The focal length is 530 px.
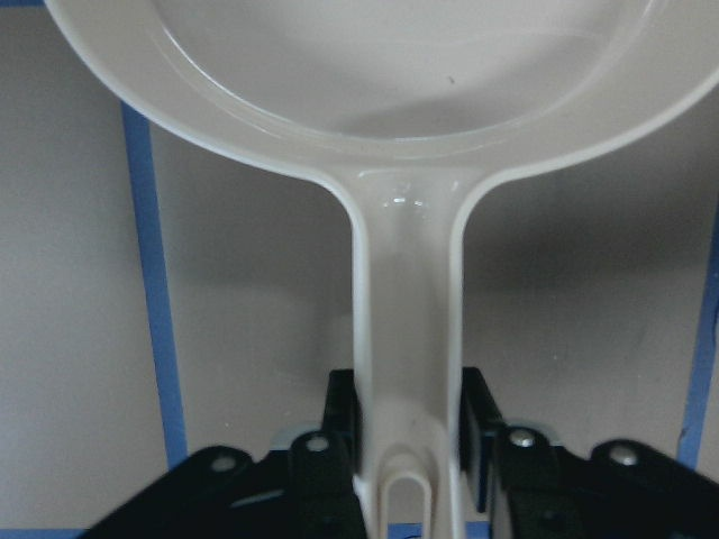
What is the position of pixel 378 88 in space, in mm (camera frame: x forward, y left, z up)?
(193, -3, 66)

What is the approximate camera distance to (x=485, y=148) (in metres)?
0.18

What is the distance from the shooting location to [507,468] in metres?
0.10

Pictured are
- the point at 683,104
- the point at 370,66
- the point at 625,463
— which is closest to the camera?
the point at 625,463

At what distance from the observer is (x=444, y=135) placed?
0.653 feet

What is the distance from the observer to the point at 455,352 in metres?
0.14

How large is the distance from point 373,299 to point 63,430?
17.9 cm

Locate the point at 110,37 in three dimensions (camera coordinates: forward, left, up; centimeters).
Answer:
(15.3, 7.6, 6.8)

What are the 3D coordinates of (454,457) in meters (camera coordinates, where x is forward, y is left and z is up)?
(0.144, -0.023, -0.052)

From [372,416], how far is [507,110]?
123mm

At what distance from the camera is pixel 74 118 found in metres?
0.20

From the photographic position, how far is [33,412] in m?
0.24

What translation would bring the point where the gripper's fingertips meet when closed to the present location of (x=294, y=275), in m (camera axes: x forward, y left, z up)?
(0.062, 0.043, 0.035)

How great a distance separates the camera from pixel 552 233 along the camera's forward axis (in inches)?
8.57

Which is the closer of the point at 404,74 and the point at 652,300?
the point at 404,74

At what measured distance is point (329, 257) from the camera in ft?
0.72

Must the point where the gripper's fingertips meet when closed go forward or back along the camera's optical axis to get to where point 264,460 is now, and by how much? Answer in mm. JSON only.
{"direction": "back", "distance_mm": 48}

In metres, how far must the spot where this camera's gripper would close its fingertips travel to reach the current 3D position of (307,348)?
0.08

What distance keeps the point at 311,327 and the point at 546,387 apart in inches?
4.27

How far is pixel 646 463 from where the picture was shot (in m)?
0.10

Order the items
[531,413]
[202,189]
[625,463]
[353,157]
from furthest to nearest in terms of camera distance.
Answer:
1. [531,413]
2. [202,189]
3. [353,157]
4. [625,463]

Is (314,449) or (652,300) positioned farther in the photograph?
(652,300)

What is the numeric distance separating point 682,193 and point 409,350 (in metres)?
0.14

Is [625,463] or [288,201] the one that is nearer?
[625,463]

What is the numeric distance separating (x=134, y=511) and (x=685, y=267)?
22.3 centimetres

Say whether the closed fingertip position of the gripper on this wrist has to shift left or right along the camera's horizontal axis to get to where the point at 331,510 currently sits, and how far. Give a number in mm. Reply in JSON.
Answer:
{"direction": "left", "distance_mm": 17}

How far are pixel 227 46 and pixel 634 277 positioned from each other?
186mm
